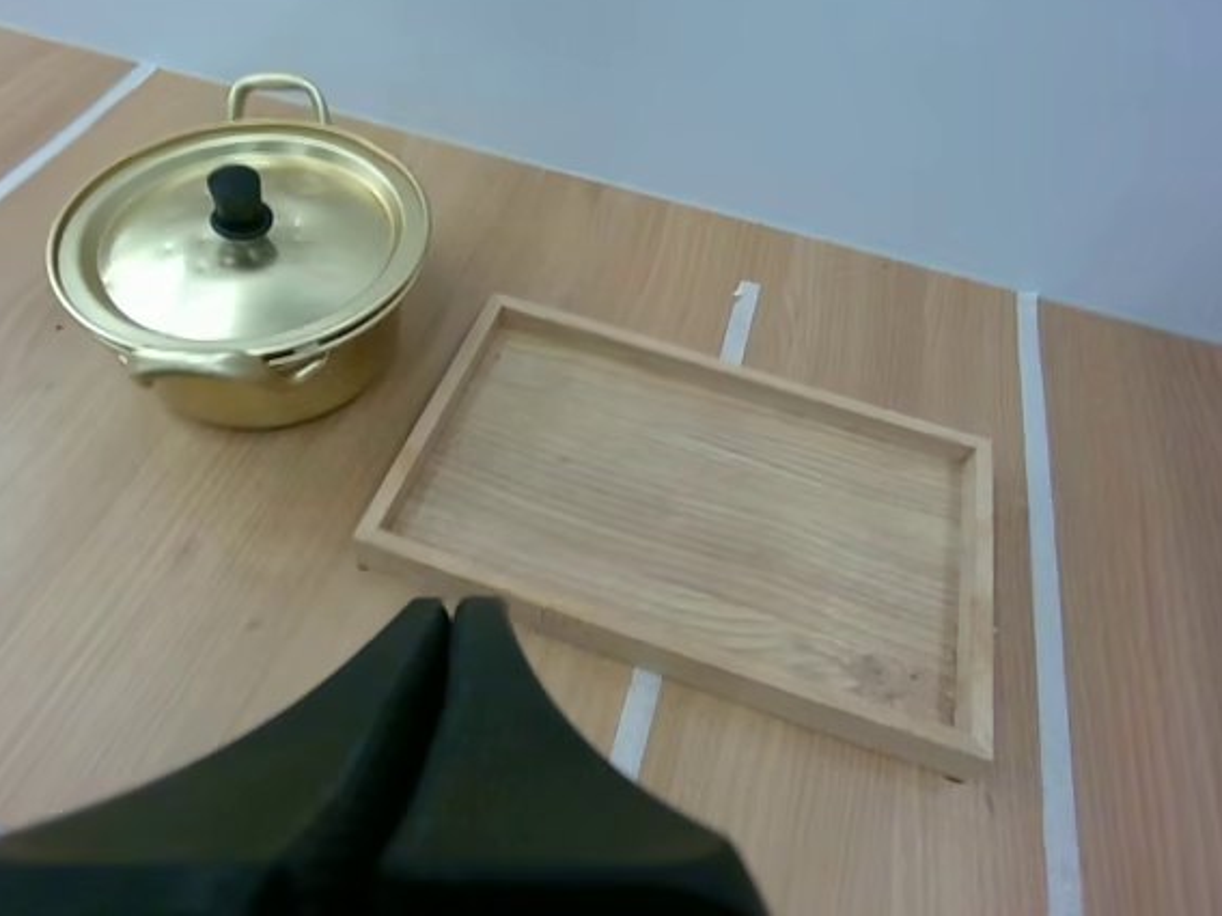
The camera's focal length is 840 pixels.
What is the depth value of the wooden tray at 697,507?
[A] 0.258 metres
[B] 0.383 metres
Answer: [B]
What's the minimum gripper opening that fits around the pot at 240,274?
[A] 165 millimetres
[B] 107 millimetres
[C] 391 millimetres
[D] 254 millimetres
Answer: [A]
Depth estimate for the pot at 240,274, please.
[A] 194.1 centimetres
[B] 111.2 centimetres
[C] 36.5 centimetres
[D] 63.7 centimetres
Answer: [C]
